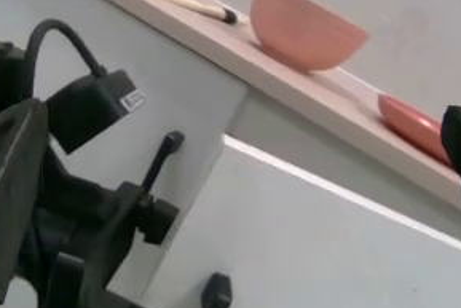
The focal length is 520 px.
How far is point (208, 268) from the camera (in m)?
0.317
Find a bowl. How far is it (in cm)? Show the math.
Pixel: (305, 35)
Edge pixels: (251, 7), (346, 58)
Apparent size = √((346 − 251)² + (58 − 7)²) = 108 px
Physical size ≈ 12.4 cm
Distance = focal length × physical size ÷ apparent size = 520 × 12.4 ÷ 108 = 59.7 cm
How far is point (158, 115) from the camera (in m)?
0.534
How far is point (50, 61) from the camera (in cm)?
57.8
